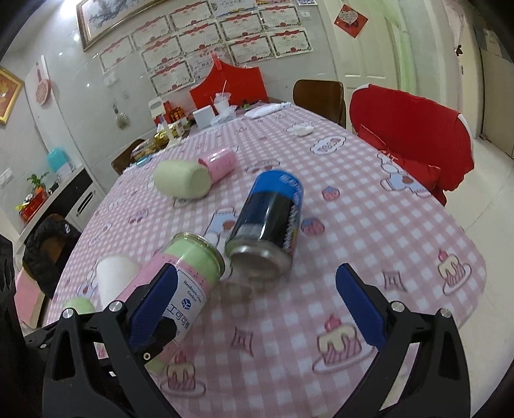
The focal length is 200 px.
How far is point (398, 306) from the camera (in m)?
0.062
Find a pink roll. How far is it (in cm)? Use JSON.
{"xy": [222, 161], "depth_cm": 37.0}
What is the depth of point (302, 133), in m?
0.451
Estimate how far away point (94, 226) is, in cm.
45.8
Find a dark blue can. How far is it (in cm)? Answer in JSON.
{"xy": [261, 243], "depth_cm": 16.3}
